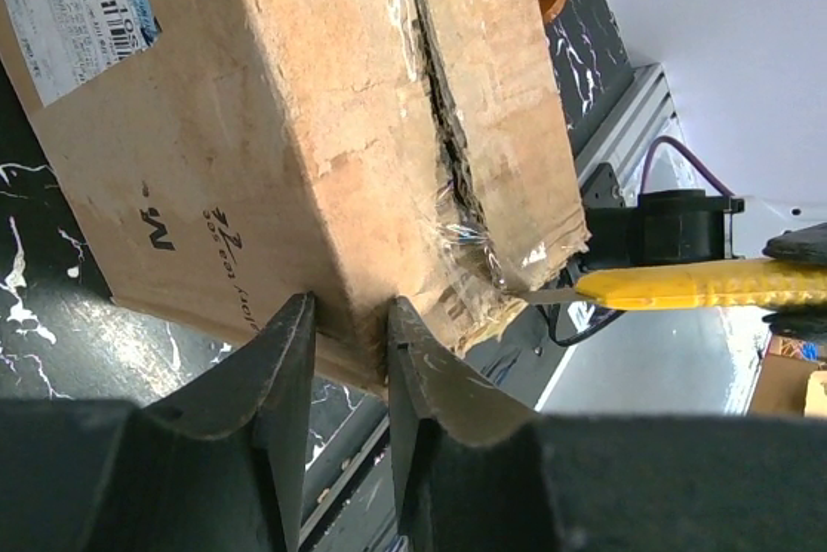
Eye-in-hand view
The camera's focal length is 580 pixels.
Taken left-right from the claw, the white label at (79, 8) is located 7.9 centimeters to the left.
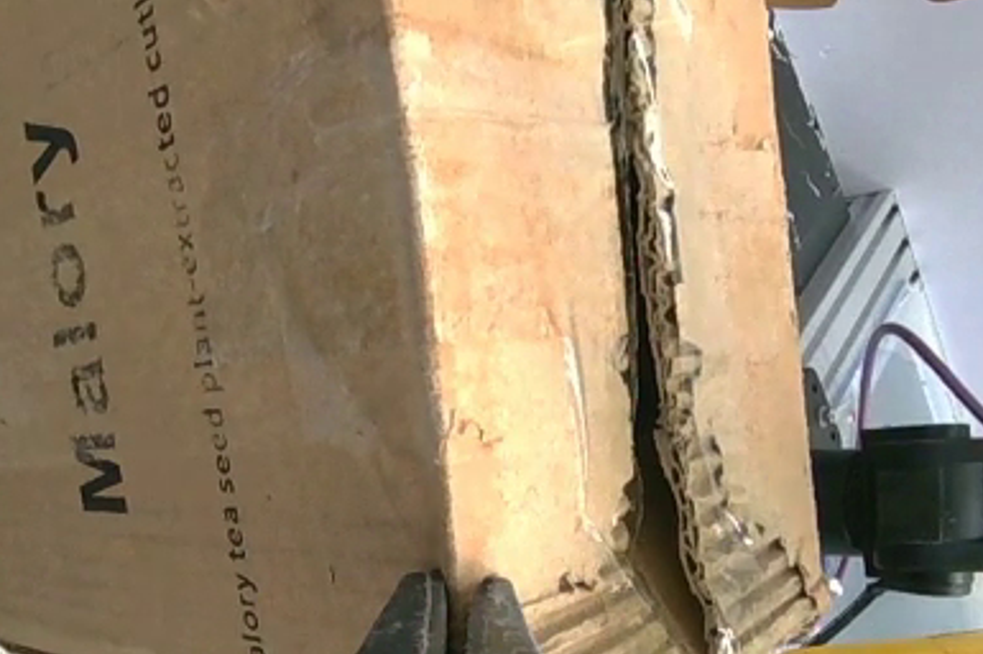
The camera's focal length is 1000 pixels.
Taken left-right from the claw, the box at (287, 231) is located 2.5 centimeters to the left.
